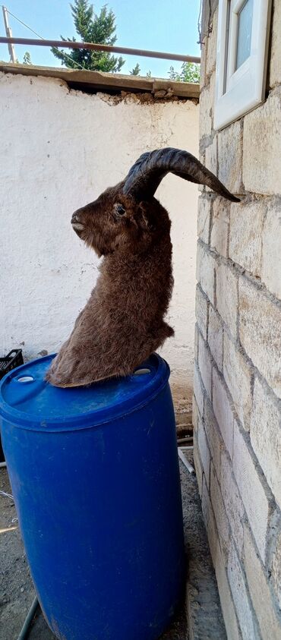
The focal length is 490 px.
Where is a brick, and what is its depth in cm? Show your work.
Pixel: (251, 490)
Edge pixels: (236, 425), (263, 560)
Span in the image = √((263 - 236)² + (560 - 425)²) = 138 px
Real span ≈ 31.0 cm
Distance from the camera = focal length · real span / span in the image = 490 · 31.0 / 138 = 110.1 cm
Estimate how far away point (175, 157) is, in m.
1.125
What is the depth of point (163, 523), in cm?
146.0
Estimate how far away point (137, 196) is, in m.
1.272
